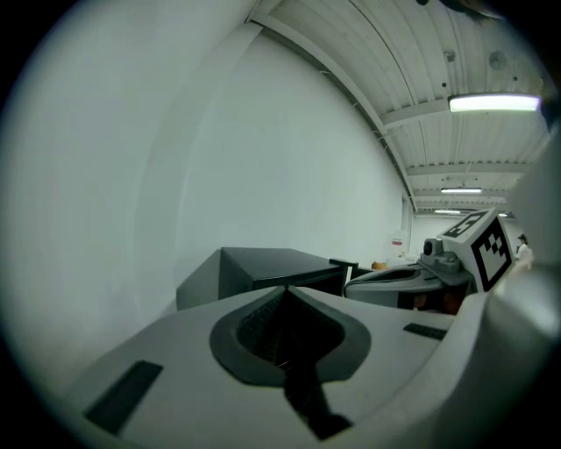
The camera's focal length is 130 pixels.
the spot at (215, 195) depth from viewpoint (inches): 19.5
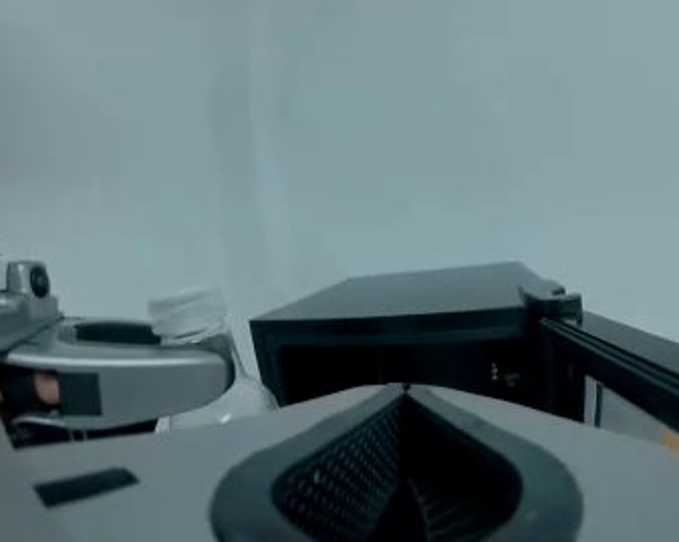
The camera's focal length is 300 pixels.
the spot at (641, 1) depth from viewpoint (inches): 12.1
